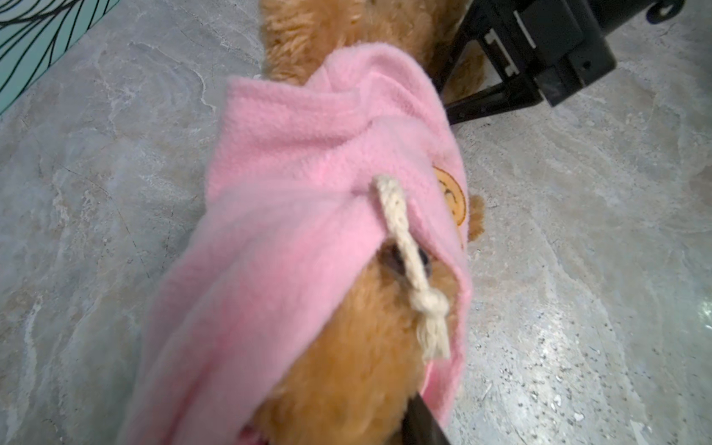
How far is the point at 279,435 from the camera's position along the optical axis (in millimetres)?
63

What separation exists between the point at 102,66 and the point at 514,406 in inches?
19.96

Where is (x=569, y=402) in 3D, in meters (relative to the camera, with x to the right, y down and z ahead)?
(0.131, 0.104, 0.172)

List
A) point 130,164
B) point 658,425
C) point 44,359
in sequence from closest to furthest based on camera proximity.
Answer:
point 658,425 < point 44,359 < point 130,164

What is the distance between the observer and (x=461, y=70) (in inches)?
7.33

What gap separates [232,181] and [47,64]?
1.533ft

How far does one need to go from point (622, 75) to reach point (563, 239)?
7.22 inches

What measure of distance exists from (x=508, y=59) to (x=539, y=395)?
0.626 ft

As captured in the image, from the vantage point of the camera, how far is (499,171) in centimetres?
24.2

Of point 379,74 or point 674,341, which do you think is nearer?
point 379,74

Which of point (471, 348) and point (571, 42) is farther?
point (471, 348)

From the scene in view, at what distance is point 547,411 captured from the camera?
0.561 feet

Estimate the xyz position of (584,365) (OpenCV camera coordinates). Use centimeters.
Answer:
(14.7, 8.6, 18.0)

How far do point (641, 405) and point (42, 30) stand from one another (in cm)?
67.8

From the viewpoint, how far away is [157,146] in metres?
0.28

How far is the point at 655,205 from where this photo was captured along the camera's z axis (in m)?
0.22

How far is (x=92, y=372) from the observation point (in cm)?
19.9

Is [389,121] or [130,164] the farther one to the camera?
[130,164]

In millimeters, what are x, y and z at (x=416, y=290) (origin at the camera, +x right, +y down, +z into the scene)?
(17, 17, 78)

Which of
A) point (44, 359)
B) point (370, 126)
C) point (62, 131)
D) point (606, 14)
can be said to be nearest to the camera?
point (370, 126)

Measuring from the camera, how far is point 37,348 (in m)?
0.21

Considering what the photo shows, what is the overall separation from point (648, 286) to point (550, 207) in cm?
7.8

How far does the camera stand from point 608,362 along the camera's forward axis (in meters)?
0.18
